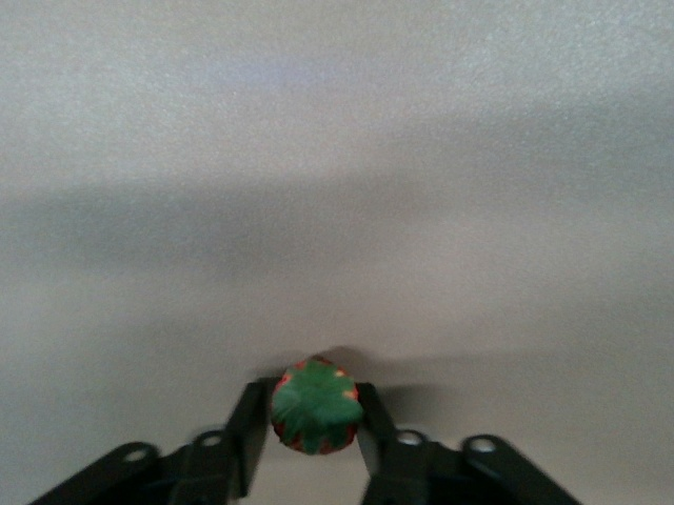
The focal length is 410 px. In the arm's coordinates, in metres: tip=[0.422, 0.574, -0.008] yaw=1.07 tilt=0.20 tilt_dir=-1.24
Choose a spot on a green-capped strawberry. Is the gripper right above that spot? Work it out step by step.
Green-capped strawberry: pixel (314, 405)
Spot straight below the gripper: (312, 402)
Offset right in the image: about 0.006 m
Offset up in the image: about 0.019 m
Image right, in the arm's axes = (cos(yaw), sin(yaw)) = (cos(1.07), sin(1.07)) = (0.480, 0.877)
Image up, in the arm's axes = (-sin(yaw), cos(yaw)) = (-0.877, 0.480)
Move = offset right * image right + offset up * image up = 0.006 * (0.480, 0.877) + 0.019 * (-0.877, 0.480) = (-0.014, 0.014) m
Target = tip + move = (0.422, 0.574) + (-0.014, 0.014) = (0.408, 0.588) m
Distance to move = sqrt((-0.014)^2 + 0.014^2) = 0.01980 m
Lined up (within 0.02 m)? 0.01980 < 0.02, so yes
